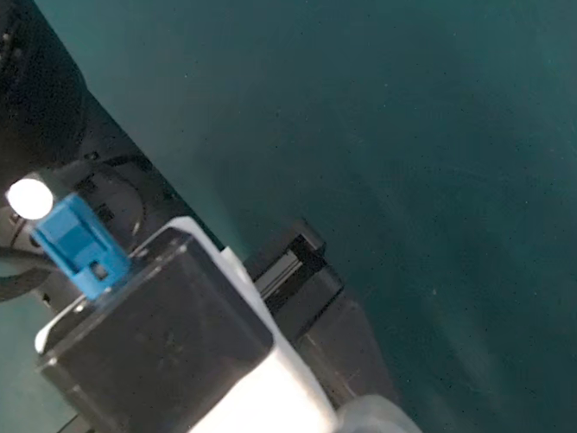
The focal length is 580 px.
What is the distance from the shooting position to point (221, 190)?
1.113 feet

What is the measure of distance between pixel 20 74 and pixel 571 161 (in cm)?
24.7

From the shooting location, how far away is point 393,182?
310 mm

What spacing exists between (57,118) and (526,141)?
0.733 feet

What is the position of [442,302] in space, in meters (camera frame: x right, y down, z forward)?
(0.079, 0.040, 0.282)

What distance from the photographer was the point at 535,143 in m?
0.294

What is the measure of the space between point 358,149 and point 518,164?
87 millimetres

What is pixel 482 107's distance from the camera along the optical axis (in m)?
0.309

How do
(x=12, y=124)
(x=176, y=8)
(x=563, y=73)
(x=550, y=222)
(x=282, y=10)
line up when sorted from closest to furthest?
(x=12, y=124) → (x=550, y=222) → (x=563, y=73) → (x=282, y=10) → (x=176, y=8)

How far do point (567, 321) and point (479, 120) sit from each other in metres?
0.110

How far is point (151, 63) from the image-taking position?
0.385 meters

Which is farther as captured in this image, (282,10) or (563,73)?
(282,10)

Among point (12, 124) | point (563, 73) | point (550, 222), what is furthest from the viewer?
point (563, 73)

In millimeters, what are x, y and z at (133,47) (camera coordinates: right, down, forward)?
(-94, -100, 393)

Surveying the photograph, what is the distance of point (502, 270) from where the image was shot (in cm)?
27.8

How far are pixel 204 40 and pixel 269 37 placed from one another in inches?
1.67

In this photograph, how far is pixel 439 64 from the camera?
0.326 meters

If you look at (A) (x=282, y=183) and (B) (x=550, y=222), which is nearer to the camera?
(B) (x=550, y=222)

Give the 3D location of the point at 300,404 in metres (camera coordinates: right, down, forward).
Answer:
(0.003, 0.034, 0.114)

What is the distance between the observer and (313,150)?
1.085ft

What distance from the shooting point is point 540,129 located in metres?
0.295

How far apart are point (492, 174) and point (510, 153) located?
0.048 feet

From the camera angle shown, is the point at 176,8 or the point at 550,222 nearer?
the point at 550,222
